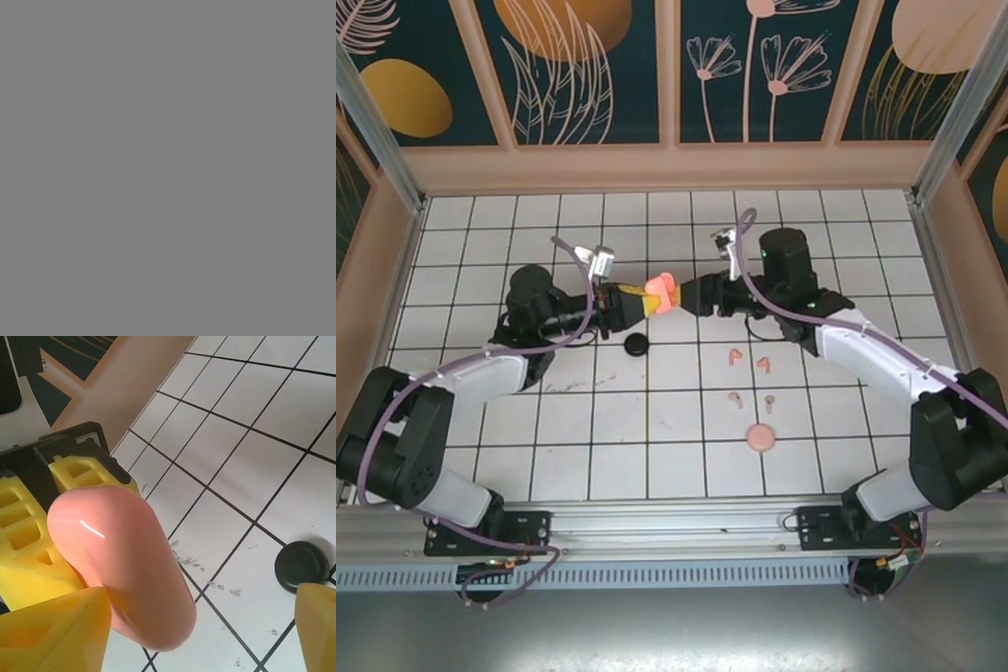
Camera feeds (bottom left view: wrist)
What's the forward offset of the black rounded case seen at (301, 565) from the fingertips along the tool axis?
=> 15.0 centimeters.
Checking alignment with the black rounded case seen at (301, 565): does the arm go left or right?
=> Right.
